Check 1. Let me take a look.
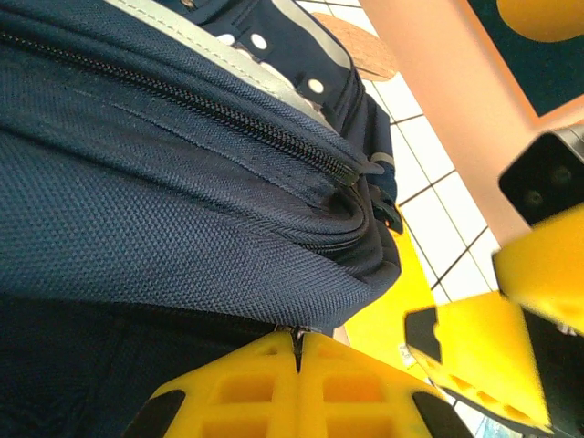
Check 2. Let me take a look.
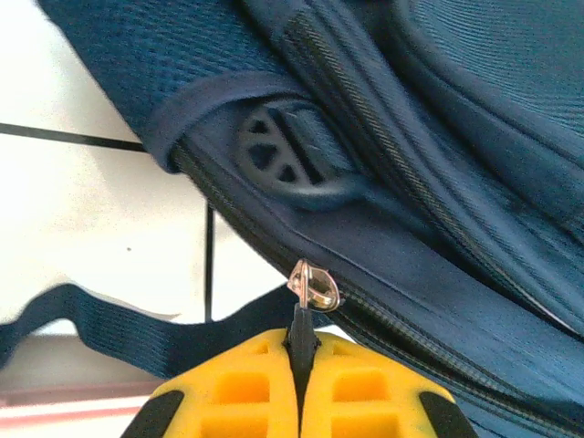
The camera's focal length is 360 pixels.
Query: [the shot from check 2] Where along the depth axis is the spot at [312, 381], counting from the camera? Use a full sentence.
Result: The picture puts the spot at [312, 381] at a depth of 6.7 centimeters.
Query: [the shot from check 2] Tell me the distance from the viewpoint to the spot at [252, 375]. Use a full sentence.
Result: Seen from the camera, the spot at [252, 375] lies at a depth of 7.1 centimeters.
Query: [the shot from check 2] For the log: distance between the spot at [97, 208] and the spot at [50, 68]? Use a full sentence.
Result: In the real scene, the spot at [97, 208] and the spot at [50, 68] are separated by 5.9 centimeters, point to point.
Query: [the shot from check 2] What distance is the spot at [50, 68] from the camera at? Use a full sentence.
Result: The estimated depth of the spot at [50, 68] from the camera is 14.2 centimeters.
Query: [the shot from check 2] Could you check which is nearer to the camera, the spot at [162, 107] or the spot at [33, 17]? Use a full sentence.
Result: In the comparison between the spot at [162, 107] and the spot at [33, 17], the closer to the camera is the spot at [162, 107].
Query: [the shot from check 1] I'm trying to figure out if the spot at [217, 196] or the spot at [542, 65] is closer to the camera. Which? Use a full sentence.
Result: Of the spot at [542, 65] and the spot at [217, 196], the one nearer the lens is the spot at [217, 196].
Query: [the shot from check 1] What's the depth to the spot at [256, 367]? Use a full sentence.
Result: The distance from the camera to the spot at [256, 367] is 7.2 centimeters.
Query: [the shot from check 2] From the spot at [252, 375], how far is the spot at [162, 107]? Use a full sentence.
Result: The spot at [252, 375] and the spot at [162, 107] sit about 6.2 centimeters from each other.
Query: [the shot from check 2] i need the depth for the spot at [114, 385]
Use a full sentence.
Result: The camera depth at the spot at [114, 385] is 13.2 centimeters.
